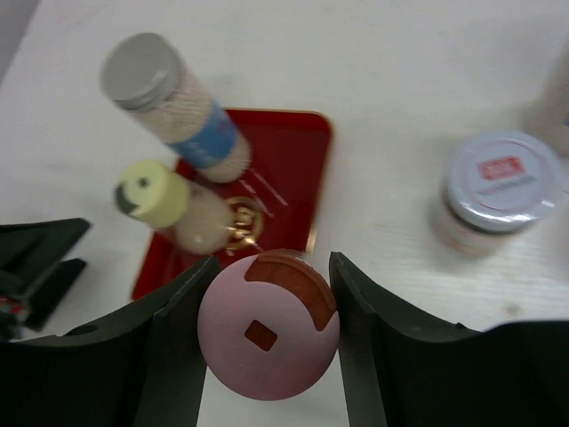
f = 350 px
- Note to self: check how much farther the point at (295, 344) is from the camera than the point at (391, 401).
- The point at (295, 344) is more remote from the camera than the point at (391, 401) by 3.7 cm.
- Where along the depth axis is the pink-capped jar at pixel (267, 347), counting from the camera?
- The z-distance from the camera to the pink-capped jar at pixel (267, 347) is 10.3 cm.
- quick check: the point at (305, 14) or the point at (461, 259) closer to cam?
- From the camera's viewpoint, the closer of the point at (305, 14) and the point at (461, 259) is the point at (461, 259).
